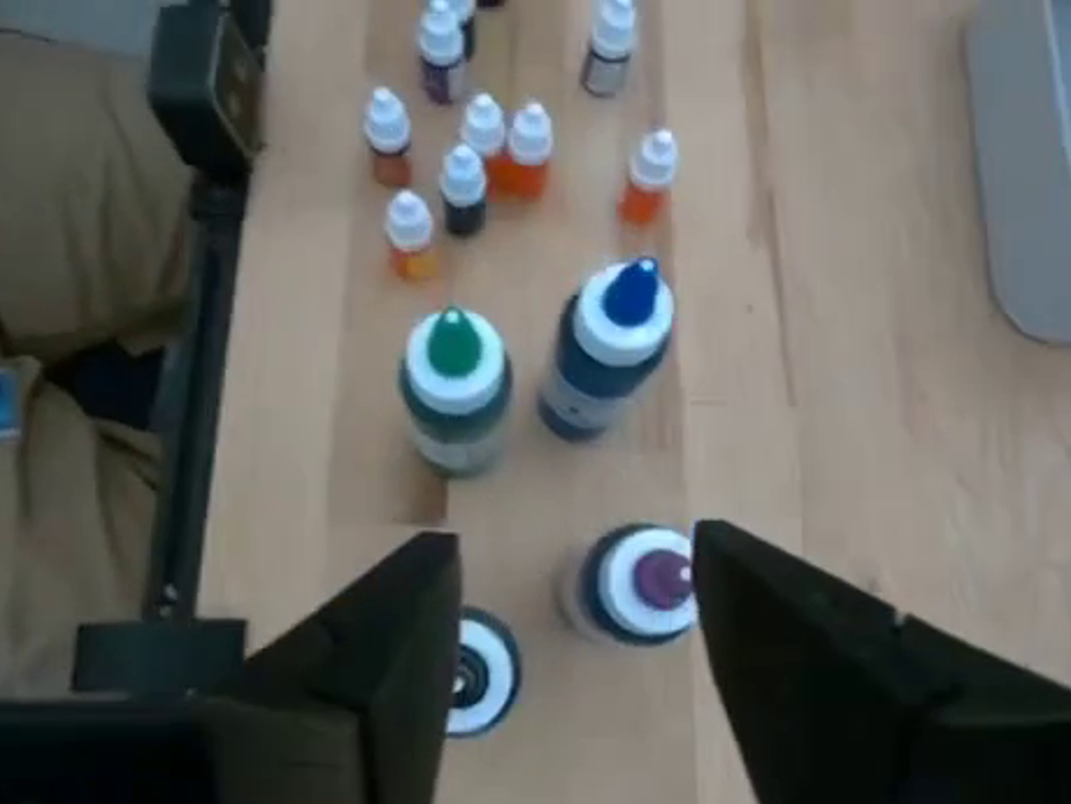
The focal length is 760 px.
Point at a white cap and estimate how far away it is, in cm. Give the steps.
Pixel: (533, 140)
Edge pixels: (530, 101), (530, 163)
Size in the image = 163 − 101 = 62 px
True size ≈ 2.3 cm
Distance from the camera = focal length × true size ÷ size in the image = 760 × 2.3 ÷ 62 = 28.2 cm
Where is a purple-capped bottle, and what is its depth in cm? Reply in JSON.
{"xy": [626, 589], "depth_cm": 19.4}
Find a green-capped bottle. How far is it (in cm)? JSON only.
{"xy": [454, 365], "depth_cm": 20.4}
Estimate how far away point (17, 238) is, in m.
0.547
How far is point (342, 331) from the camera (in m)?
0.311
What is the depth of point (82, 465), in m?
0.492
